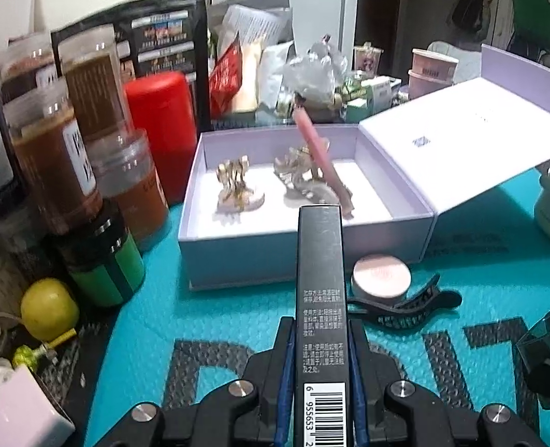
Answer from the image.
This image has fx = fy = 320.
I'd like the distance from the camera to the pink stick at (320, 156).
Its depth is about 34 centimeters.
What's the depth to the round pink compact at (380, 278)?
25 centimeters, roughly.
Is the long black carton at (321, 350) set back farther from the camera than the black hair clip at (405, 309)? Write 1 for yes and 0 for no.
0
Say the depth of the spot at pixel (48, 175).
20 centimeters or so.
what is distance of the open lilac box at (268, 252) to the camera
Roughly 26 centimeters.
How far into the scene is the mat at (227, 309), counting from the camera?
Its depth is about 26 centimeters.
